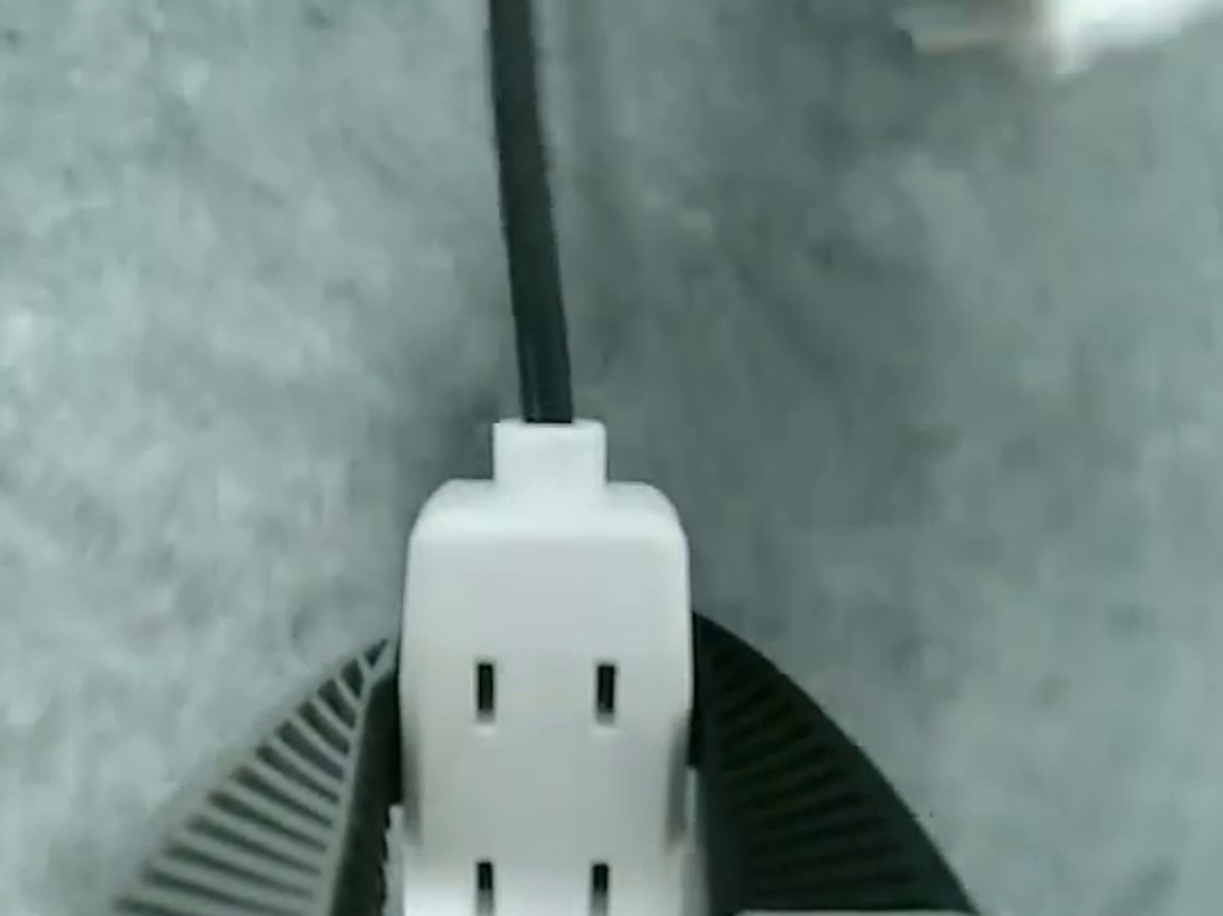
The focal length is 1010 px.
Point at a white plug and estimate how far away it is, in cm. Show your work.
Position in the image: (543, 679)
Edges: (399, 689), (691, 689)
Size in the image = 691 - 399 = 292 px
Real size ≈ 3.1 cm
Distance from the camera = focal length * real size / size in the image = 1010 * 3.1 / 292 = 10.7 cm
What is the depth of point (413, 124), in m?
0.12
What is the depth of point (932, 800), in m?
0.15
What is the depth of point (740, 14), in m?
0.12
